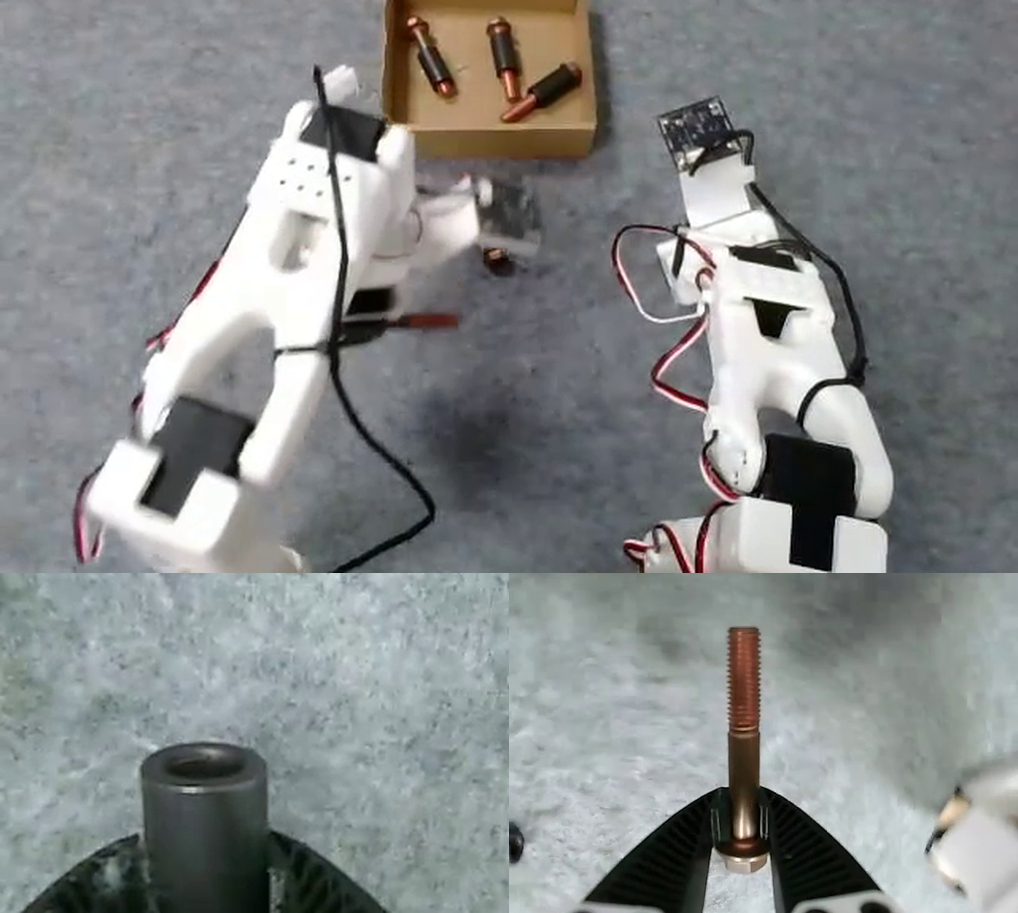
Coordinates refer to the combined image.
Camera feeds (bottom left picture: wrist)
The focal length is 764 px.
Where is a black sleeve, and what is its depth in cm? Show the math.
Position in the image: (205, 815)
Edges: (150, 872), (267, 868)
Size in pixels = √((267 - 150)² + (872 - 868)²) = 117 px
Real size ≈ 1.7 cm
Depth = focal length × real size / size in pixels = 764 × 1.7 / 117 = 11.1 cm
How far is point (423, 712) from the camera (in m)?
0.149
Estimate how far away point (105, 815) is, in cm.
13.4
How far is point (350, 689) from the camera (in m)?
0.146
